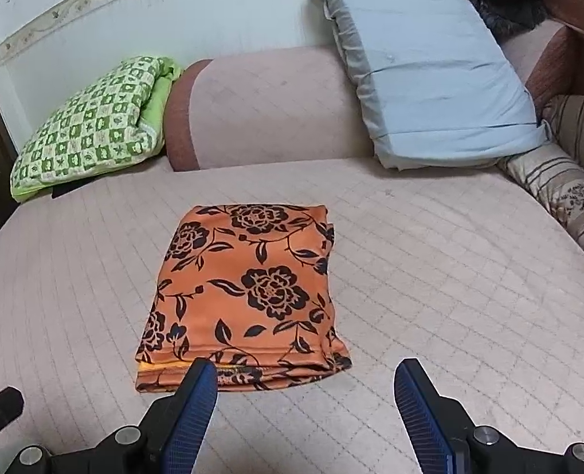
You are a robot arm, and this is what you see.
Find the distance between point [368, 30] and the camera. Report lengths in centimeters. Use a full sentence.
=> Point [368, 30] is at a depth of 62.6 centimeters.
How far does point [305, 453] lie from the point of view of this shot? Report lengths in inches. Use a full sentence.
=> The depth of point [305, 453] is 11.7 inches.
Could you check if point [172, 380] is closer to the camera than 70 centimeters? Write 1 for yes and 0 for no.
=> 1
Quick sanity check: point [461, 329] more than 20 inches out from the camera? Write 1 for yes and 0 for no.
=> 0
